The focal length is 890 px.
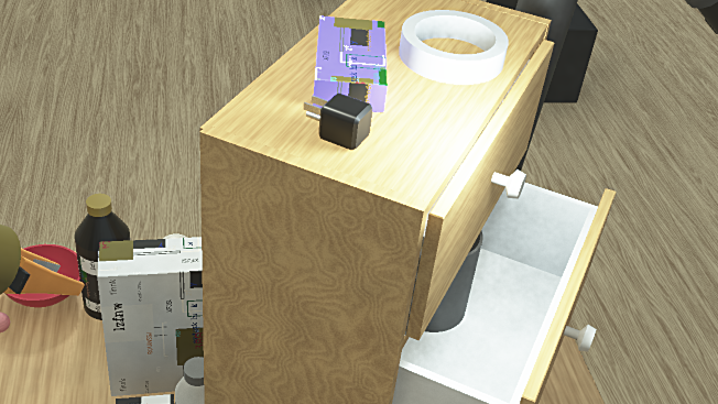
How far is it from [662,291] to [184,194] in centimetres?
133.7

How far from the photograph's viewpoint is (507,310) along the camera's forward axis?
1.01 metres

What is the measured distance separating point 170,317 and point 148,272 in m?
0.07

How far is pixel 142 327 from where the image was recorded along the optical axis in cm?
100.5

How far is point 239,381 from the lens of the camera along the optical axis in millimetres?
870

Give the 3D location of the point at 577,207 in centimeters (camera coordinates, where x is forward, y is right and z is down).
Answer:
(100.5, 24.5, 0.6)

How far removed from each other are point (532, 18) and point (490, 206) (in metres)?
0.20

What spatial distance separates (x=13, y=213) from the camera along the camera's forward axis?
2.39m

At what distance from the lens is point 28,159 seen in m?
2.58

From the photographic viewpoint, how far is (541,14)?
3.238 feet

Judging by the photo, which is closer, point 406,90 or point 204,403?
point 406,90

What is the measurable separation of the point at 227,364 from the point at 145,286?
161 millimetres

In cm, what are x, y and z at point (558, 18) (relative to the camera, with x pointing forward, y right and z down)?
(98.9, 22.0, -20.3)

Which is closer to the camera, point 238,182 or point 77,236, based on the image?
point 238,182

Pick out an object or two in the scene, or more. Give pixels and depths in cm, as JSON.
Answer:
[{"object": "plug", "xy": [341, 119], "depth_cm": 69.3}]

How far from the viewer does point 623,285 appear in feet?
7.89

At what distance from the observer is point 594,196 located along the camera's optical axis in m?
2.71
